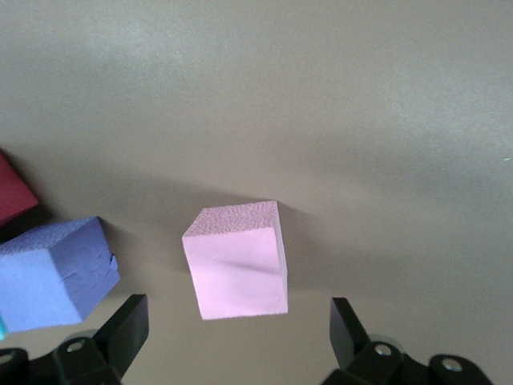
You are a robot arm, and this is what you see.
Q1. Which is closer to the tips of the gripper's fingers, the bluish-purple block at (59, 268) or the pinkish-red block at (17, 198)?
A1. The bluish-purple block

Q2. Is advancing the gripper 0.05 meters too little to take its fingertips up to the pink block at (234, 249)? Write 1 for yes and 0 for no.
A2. 0

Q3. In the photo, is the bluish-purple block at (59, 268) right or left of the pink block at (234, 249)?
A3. Left

